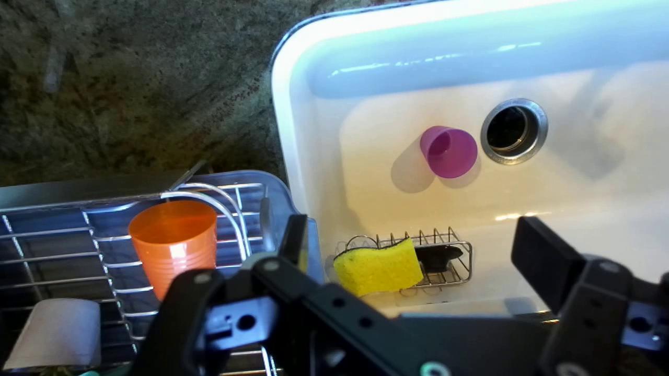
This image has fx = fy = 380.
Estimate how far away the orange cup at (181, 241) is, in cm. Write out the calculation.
Actual size ≈ 7.1 cm
Edge pixels: (141, 260), (215, 227)
Apparent size = √((215 − 141)² + (260 − 227)²) = 81 px
Depth = focal length × actual size ÷ apparent size = 380 × 7.1 ÷ 81 = 33.3 cm
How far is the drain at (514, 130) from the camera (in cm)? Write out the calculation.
Actual size ≈ 11.4 cm
Edge pixels: (514, 99), (514, 164)
Apparent size = 164 − 99 = 65 px
Depth = focal length × actual size ÷ apparent size = 380 × 11.4 ÷ 65 = 66.6 cm
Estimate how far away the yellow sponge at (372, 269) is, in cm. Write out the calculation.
Actual size ≈ 11.8 cm
Edge pixels: (338, 276), (418, 261)
Apparent size = √((418 − 338)² + (276 − 261)²) = 81 px
Depth = focal length × actual size ÷ apparent size = 380 × 11.8 ÷ 81 = 55.4 cm
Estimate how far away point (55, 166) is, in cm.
44.1
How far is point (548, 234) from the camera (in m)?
0.138
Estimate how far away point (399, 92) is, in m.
0.632
